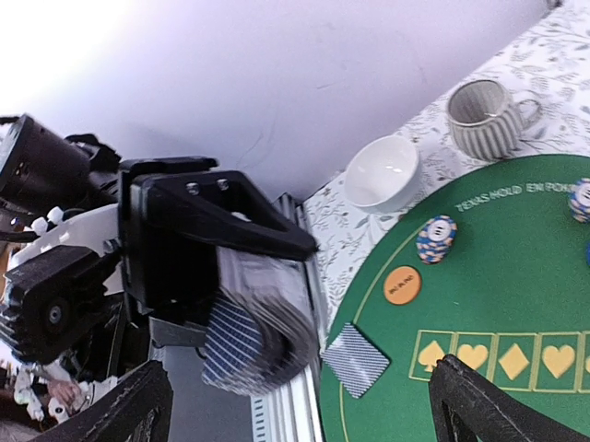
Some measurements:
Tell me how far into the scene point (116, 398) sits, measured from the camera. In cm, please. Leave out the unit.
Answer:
7
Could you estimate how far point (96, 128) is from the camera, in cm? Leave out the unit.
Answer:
51
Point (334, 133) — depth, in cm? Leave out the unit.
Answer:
58
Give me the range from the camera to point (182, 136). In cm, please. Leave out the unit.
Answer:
56
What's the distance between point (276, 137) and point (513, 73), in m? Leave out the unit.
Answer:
0.44
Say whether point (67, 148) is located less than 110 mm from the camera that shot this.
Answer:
No.
